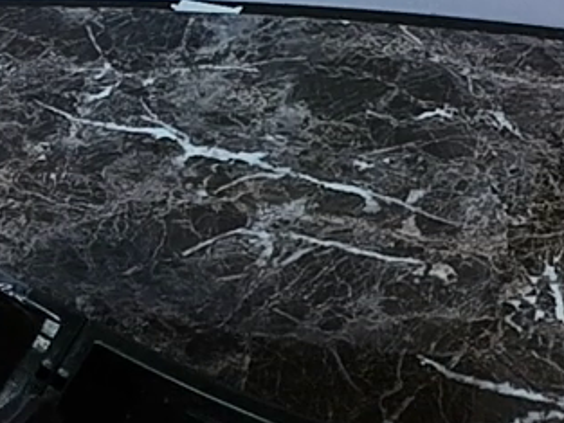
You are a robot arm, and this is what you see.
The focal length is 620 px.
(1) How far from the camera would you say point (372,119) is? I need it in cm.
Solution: 43 cm
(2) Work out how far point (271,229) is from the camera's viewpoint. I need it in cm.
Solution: 39 cm
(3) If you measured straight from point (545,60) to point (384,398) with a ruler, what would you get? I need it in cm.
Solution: 29 cm
